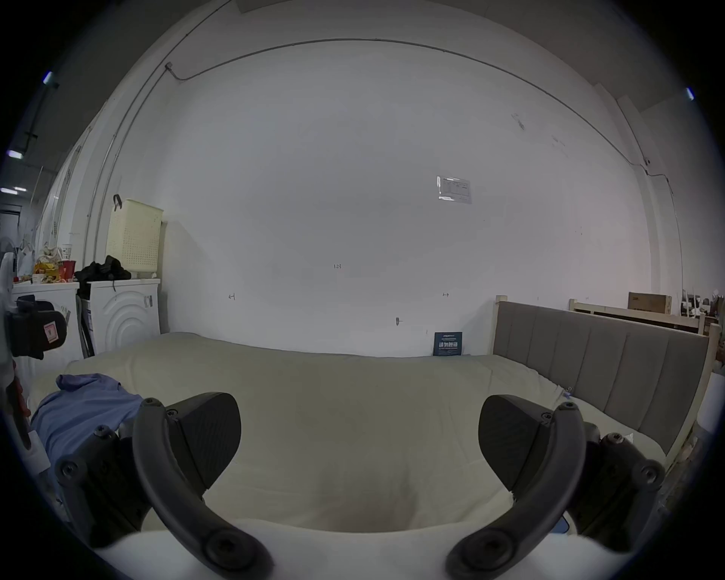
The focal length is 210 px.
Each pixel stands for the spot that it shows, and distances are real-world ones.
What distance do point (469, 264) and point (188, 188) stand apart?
1.980 meters

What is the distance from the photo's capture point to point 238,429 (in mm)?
74

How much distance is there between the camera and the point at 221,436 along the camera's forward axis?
6.0cm

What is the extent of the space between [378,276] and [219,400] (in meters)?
1.086

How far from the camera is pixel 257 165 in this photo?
1.100 m

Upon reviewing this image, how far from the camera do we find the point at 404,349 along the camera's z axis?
114.9 centimetres

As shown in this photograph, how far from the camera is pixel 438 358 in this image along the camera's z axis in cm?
106.2

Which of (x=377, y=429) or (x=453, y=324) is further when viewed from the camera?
(x=453, y=324)

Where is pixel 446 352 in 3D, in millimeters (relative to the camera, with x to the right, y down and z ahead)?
(485, 359, 1152)

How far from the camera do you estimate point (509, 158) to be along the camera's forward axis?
3.638 feet

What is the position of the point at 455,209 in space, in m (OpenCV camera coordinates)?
(0.545, -0.478, 1.131)

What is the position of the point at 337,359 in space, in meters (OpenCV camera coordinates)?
(-0.120, 0.329, 0.988)

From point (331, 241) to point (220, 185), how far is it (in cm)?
88.0

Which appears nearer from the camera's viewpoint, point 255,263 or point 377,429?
point 377,429

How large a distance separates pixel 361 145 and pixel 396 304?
0.971 metres

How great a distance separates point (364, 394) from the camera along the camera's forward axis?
0.662 metres

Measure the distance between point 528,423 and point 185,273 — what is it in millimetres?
1660

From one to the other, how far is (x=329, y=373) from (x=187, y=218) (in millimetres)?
1395

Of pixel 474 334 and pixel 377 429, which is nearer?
pixel 377 429

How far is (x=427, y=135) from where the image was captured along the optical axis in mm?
1104

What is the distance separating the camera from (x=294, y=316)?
1138 mm
